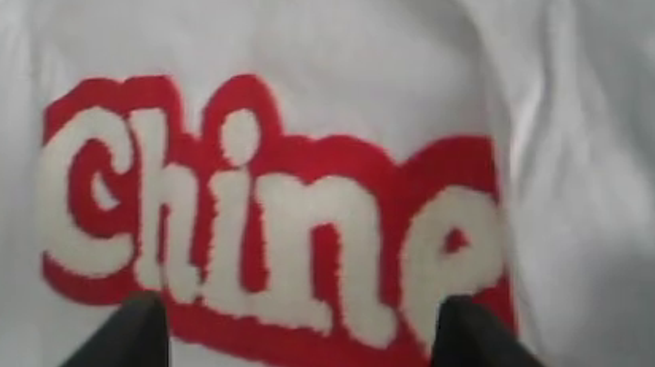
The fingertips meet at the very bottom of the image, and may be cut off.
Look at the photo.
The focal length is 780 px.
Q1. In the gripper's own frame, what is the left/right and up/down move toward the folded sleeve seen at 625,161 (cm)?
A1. You'd go 5.9 centimetres right and 1.9 centimetres up.

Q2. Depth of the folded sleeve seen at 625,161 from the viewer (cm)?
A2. I'd estimate 14.2 centimetres.

